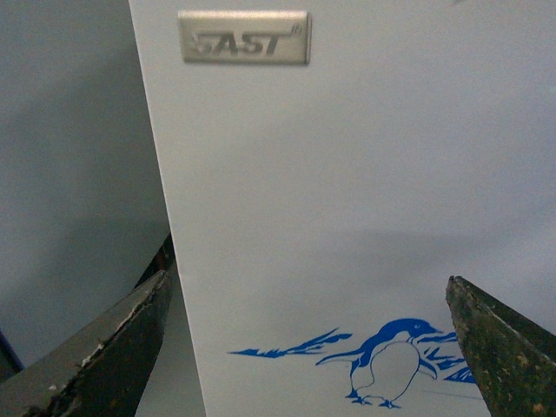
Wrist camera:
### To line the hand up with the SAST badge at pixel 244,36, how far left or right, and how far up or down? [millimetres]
left by 26 millimeters; up by 59 millimeters

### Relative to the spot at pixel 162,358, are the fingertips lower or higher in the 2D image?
higher

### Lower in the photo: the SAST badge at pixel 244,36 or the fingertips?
the fingertips

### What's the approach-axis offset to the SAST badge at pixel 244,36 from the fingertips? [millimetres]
about 121 millimeters

